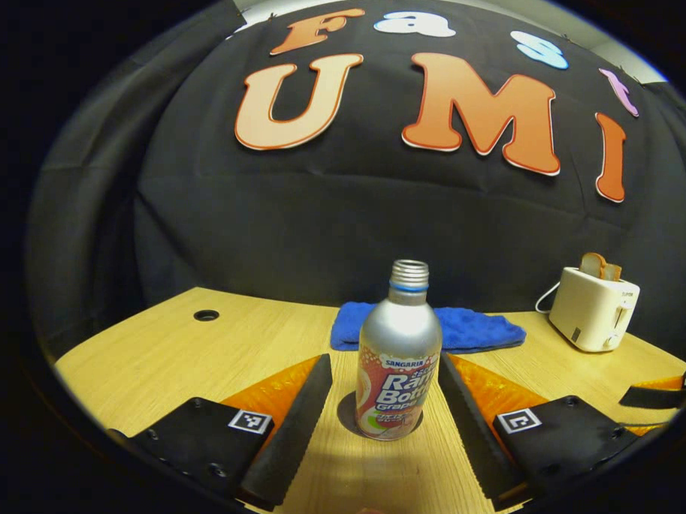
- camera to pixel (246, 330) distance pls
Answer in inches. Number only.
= 15.2
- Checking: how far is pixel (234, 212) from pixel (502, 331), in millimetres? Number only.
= 588
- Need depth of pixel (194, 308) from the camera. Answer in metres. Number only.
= 0.434
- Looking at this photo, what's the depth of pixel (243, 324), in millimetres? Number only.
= 405
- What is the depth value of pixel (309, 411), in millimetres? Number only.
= 100
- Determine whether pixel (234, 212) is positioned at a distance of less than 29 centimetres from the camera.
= no
